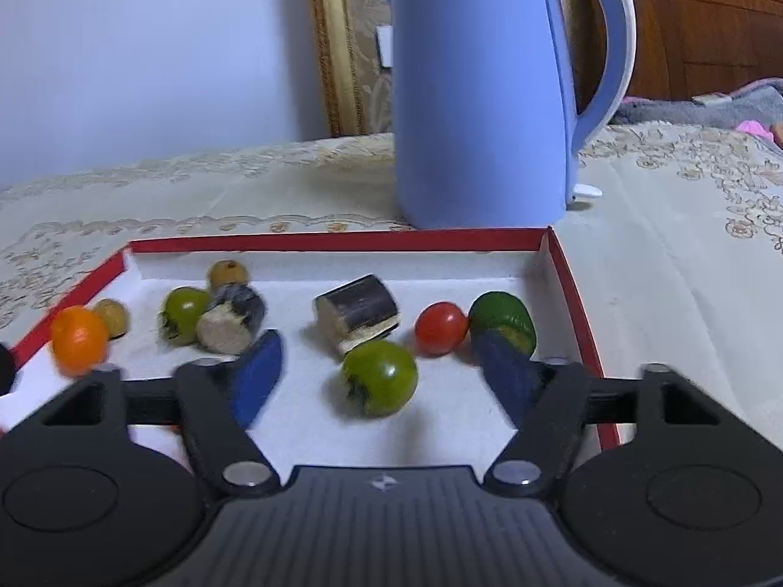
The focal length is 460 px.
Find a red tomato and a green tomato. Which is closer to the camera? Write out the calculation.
Red tomato: at (443, 325), depth ≈ 22.3 cm
Green tomato: at (378, 372), depth ≈ 18.7 cm
Compare the depths: 18.7 < 22.3
Closer: green tomato
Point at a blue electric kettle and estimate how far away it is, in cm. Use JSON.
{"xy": [491, 134], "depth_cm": 31.4}
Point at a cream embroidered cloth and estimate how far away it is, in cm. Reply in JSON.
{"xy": [716, 261], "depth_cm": 26.3}
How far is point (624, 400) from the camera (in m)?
0.08
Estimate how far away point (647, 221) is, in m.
0.33
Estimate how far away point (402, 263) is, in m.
0.29
